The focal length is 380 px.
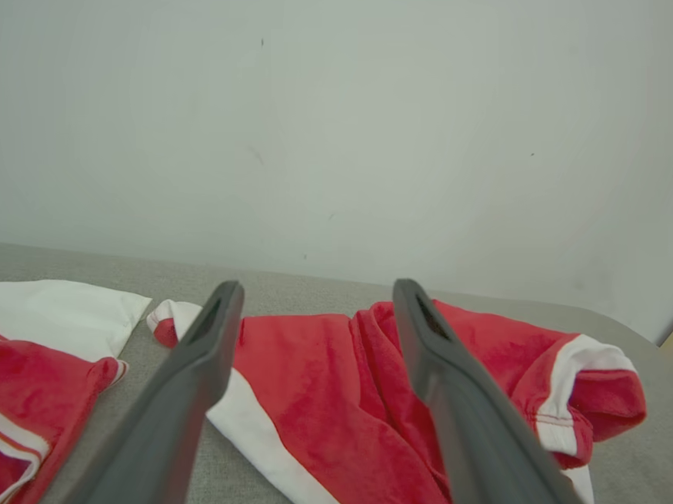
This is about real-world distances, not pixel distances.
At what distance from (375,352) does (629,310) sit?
1.190 metres

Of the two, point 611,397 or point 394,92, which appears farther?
point 394,92

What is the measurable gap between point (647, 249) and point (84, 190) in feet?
4.185

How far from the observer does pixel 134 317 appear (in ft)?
0.849

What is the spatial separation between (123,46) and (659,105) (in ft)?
3.335

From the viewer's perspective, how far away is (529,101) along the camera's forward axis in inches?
27.63

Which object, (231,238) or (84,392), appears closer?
(84,392)

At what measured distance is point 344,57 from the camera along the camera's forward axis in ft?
1.851

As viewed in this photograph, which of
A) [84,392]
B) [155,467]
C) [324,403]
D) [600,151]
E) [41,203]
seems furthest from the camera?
[600,151]

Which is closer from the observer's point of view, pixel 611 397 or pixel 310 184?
pixel 611 397

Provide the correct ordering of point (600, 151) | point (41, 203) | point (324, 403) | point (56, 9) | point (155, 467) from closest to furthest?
point (155, 467) → point (324, 403) → point (56, 9) → point (41, 203) → point (600, 151)

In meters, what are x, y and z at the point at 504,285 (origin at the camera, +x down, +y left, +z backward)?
(0.078, -0.388, -0.909)

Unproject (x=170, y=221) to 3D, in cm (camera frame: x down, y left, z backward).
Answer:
(-4.7, 26.7, -59.4)

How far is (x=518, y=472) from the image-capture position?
57mm

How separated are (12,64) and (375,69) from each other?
0.502 m

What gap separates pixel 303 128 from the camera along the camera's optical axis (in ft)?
1.948

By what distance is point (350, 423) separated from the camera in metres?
0.210

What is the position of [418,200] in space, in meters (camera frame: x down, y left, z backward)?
(-0.095, -0.155, -0.726)

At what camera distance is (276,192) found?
0.629m

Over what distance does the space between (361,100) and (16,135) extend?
50.0 centimetres

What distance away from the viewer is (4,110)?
1.486 ft

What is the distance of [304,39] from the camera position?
1.754 feet

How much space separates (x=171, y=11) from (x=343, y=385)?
511mm
